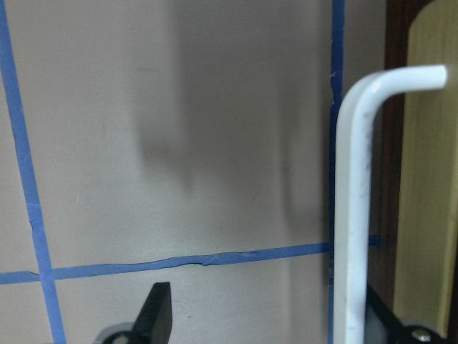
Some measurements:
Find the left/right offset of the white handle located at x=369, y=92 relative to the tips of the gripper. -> Right by 1.8 in
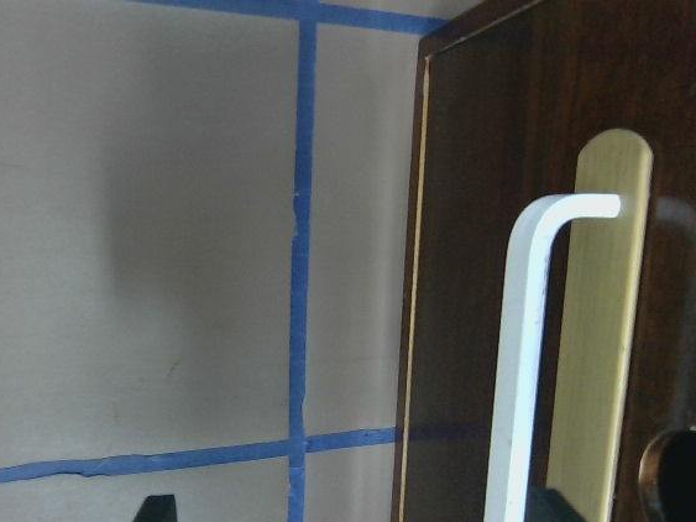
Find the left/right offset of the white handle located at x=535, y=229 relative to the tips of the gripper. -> Right by 2.3 in
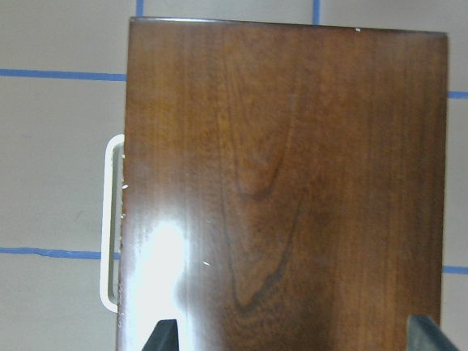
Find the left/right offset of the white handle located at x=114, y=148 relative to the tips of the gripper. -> Left by 6.5 in
